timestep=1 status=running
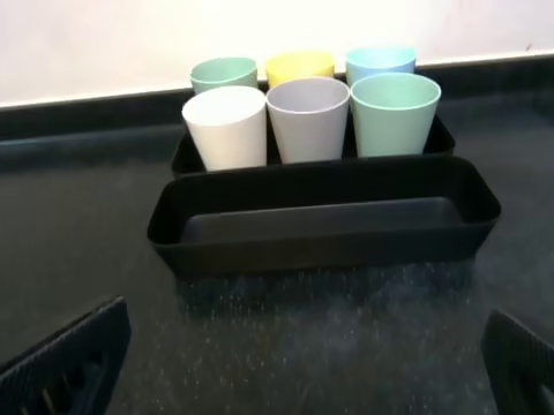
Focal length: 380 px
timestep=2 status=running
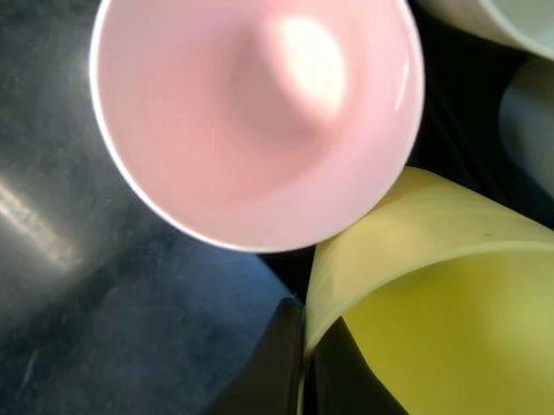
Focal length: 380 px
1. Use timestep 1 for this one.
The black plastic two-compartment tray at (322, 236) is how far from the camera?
From the lens, the black plastic two-compartment tray at (322, 236) is about 25.8cm away.
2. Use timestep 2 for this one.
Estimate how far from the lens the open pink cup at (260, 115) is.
From the look of it, the open pink cup at (260, 115) is 13.6cm from the camera.
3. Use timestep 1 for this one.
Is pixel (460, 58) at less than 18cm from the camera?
No
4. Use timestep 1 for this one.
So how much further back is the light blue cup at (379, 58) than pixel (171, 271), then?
The offset in depth of the light blue cup at (379, 58) relative to pixel (171, 271) is 9.7cm.
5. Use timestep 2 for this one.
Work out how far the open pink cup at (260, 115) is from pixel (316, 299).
Straight-line distance, the open pink cup at (260, 115) to pixel (316, 299): 7.7cm.
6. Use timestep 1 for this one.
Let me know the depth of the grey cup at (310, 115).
The camera's distance to the grey cup at (310, 115) comes out to 30.0cm.
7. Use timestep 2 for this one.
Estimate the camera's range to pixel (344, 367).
From where the picture was taken, pixel (344, 367) is about 6.5cm away.
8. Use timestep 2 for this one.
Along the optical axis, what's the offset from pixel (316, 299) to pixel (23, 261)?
Pixel (23, 261) sits deeper in the scene than pixel (316, 299), by 12.7cm.
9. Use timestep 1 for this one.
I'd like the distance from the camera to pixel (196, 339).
Pixel (196, 339) is at a depth of 25.6cm.
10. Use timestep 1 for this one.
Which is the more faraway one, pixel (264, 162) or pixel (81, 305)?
Comparing pixel (264, 162) with pixel (81, 305), the object at greater depth is pixel (264, 162).
